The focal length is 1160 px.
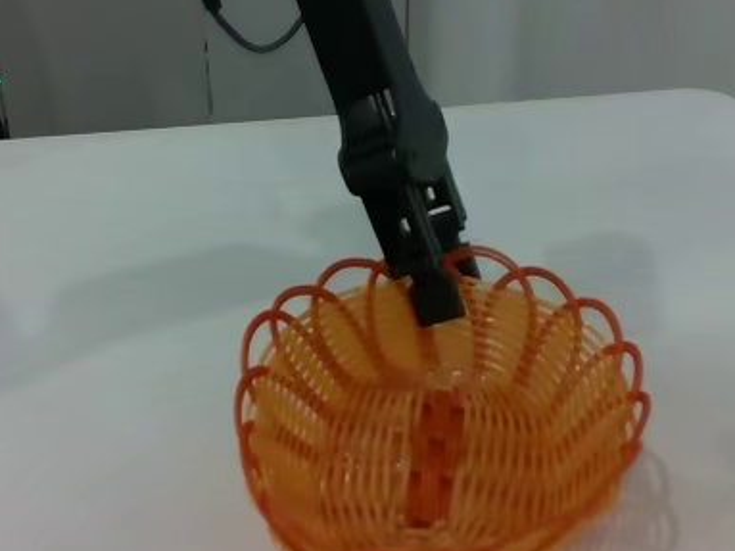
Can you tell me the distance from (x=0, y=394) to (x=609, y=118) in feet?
1.511

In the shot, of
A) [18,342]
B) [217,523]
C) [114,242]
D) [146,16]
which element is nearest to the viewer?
[217,523]

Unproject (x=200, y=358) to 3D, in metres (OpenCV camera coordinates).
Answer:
(-0.073, 0.036, 0.503)

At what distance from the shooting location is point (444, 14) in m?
1.554

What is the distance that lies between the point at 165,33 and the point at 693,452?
1.410 meters

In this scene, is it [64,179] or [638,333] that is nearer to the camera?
[638,333]

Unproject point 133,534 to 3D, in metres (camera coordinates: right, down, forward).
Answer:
(-0.081, 0.090, 0.404)

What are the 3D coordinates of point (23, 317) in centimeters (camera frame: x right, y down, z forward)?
(-15.7, 1.9, 53.0)

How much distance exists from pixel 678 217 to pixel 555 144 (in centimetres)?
11.6

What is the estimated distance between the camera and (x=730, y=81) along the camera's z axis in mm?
894

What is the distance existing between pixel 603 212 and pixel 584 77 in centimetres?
53.2

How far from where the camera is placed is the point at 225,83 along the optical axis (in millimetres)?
1792

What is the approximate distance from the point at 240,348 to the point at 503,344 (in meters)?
0.127

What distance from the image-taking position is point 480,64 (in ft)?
4.721

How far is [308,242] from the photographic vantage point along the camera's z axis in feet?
1.985

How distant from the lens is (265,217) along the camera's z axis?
62.9cm

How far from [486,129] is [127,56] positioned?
1.098 metres

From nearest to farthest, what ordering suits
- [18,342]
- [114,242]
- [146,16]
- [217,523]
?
1. [217,523]
2. [18,342]
3. [114,242]
4. [146,16]

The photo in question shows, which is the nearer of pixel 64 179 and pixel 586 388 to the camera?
pixel 586 388

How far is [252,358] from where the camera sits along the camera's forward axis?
503 mm

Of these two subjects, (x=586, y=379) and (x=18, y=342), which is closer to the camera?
(x=586, y=379)

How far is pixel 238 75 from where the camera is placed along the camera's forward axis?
1.791 metres

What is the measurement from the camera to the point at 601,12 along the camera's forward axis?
1.097 metres
